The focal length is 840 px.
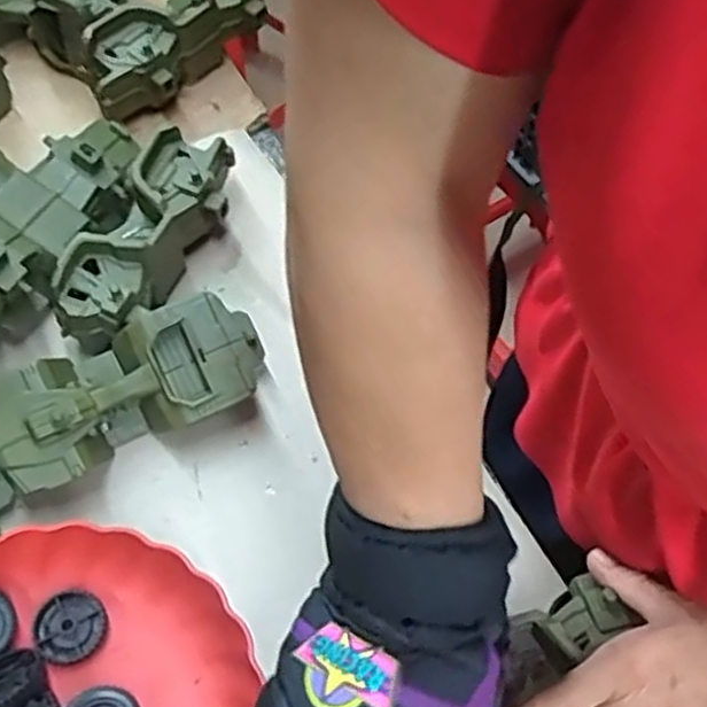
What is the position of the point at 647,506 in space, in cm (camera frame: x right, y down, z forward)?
(14.2, 7.4, 40.0)

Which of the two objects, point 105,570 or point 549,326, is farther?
point 105,570

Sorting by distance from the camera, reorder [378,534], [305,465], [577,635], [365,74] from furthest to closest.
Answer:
[305,465] > [577,635] > [378,534] > [365,74]

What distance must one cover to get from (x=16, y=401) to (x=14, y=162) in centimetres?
25.5

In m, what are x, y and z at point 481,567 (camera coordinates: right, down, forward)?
(0.056, 0.094, 0.360)

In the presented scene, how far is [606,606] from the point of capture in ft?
1.453

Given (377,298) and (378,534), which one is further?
(378,534)

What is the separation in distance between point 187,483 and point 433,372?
0.318 metres

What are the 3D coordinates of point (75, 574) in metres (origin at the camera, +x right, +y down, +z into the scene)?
(-0.172, 0.137, 0.507)

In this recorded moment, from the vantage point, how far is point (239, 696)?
0.473m

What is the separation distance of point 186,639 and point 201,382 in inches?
6.75

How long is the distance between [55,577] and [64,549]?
0.067ft

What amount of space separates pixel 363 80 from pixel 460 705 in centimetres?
26.6

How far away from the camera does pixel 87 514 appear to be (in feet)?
1.808

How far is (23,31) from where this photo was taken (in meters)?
0.778

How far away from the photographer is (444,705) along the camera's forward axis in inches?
13.98

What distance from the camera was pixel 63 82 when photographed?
0.784 metres

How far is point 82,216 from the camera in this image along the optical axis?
24.46 inches

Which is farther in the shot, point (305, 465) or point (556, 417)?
point (305, 465)

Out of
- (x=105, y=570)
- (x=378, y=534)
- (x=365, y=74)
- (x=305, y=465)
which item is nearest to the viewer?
(x=365, y=74)

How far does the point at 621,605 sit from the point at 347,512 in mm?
176

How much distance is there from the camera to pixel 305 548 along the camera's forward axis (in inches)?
21.51

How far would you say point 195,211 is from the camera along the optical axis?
638mm
